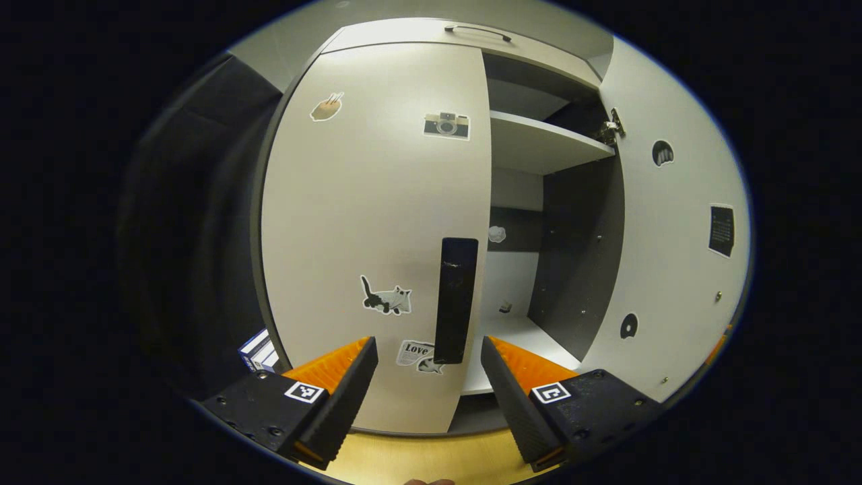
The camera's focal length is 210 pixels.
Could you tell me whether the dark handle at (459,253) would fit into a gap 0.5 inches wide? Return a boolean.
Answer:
false
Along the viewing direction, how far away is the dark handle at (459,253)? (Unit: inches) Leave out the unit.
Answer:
6.7
